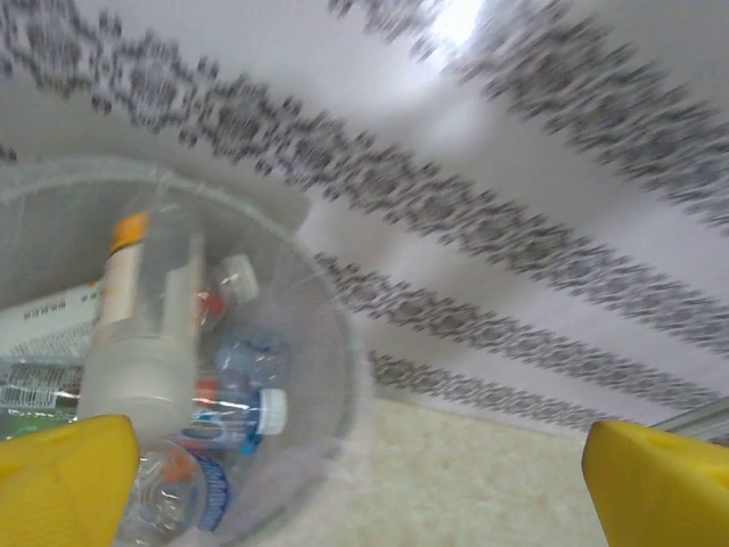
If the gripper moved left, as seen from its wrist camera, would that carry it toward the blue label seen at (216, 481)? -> yes
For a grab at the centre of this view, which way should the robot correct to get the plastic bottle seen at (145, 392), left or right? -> left
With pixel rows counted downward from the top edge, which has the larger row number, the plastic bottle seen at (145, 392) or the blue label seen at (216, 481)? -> the blue label
